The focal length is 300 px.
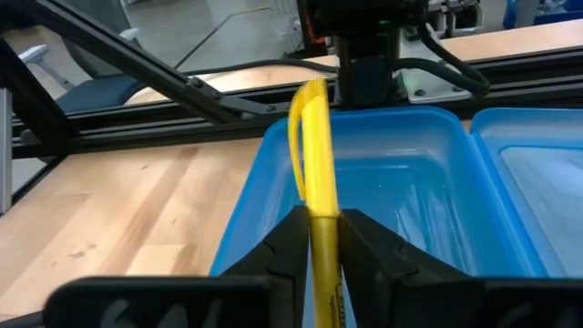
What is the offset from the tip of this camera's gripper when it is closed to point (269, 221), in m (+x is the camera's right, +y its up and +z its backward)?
(-0.027, -0.020, -0.095)

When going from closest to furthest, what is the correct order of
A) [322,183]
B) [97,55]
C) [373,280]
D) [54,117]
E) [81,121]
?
1. [373,280]
2. [322,183]
3. [97,55]
4. [54,117]
5. [81,121]

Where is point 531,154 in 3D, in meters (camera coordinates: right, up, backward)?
(0.164, 0.008, -0.202)

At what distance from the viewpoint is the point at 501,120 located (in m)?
0.210

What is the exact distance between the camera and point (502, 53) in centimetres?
32.2

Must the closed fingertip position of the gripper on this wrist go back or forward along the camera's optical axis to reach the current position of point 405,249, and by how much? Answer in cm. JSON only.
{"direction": "back", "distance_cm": 3.9}

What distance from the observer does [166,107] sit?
349mm

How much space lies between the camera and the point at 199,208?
0.781 feet

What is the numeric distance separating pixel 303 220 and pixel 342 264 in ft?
0.066

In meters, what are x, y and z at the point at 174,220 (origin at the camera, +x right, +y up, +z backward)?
(-0.094, -0.043, -0.234)

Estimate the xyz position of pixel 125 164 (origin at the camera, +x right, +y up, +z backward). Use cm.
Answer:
(-17.8, 0.1, -31.2)

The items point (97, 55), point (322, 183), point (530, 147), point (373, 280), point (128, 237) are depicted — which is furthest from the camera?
point (97, 55)

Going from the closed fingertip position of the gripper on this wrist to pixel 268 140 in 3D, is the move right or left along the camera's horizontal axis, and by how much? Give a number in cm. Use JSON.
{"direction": "left", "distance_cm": 3.0}

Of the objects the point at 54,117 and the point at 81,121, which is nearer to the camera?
the point at 54,117

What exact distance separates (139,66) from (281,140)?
14.7cm

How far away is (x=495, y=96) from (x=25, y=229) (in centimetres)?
41.6

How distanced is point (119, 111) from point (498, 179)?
392 millimetres

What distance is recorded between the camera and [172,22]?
4299 millimetres

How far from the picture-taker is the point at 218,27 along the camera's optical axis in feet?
11.722

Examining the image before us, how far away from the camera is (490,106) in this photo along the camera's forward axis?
234mm

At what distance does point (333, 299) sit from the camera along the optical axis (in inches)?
3.52

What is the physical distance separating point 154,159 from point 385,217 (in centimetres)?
23.8

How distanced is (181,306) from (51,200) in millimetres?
339

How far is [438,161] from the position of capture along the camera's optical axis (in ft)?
0.711

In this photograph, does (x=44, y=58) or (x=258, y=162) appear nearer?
(x=258, y=162)

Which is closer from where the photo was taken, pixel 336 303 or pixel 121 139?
pixel 336 303

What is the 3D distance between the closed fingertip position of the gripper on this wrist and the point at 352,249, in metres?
0.025
